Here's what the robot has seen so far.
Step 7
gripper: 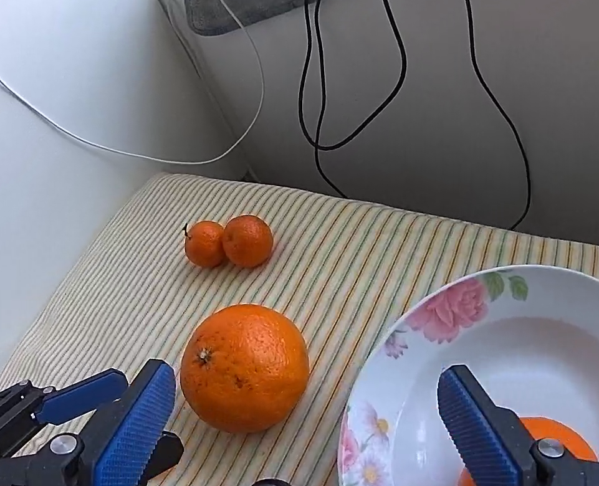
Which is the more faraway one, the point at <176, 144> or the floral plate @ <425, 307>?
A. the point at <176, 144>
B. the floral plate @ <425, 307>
A

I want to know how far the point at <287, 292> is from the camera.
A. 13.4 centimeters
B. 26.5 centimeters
B

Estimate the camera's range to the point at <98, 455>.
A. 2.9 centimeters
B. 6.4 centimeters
B

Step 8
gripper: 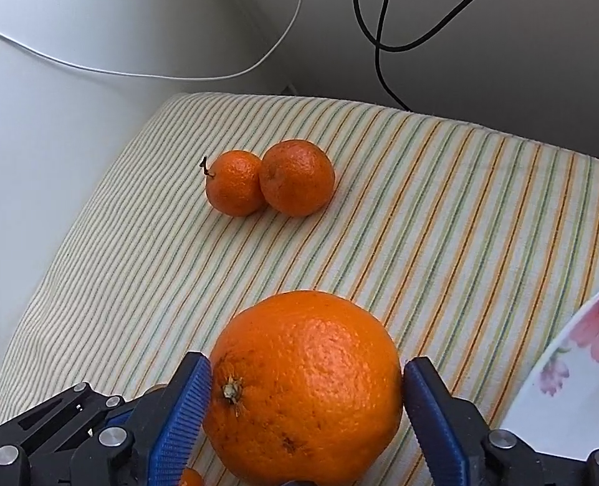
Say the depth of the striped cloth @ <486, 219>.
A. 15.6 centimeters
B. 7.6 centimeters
A

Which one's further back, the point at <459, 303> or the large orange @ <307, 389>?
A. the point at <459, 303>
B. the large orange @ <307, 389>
A

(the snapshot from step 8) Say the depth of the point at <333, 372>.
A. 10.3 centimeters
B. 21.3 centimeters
A

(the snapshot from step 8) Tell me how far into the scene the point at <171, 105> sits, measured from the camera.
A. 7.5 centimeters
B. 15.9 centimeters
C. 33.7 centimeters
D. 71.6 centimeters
C

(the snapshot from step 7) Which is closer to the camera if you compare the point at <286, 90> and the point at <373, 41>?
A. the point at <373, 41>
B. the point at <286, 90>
A

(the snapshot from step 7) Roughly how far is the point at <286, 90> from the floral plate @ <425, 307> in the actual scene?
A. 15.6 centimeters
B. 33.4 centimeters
B

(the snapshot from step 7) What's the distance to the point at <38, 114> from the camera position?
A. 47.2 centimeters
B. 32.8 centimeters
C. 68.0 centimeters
B

